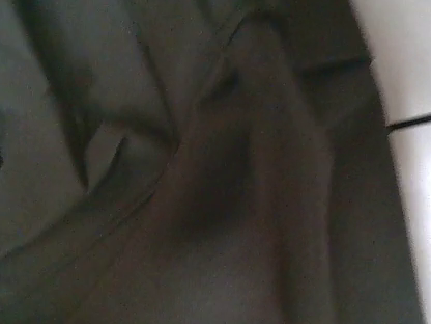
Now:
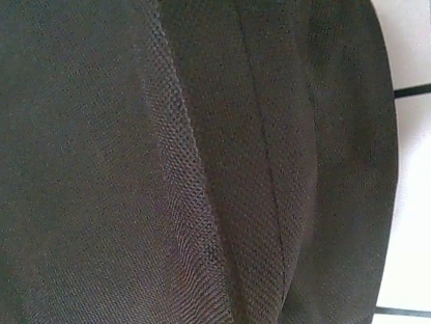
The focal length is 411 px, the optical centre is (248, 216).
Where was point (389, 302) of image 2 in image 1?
out of view
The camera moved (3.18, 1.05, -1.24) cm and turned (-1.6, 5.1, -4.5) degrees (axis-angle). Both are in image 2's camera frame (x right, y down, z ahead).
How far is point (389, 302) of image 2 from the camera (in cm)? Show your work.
Same point in image 1: out of view, so can't triangulate
Estimated depth ≈ 19.6 cm
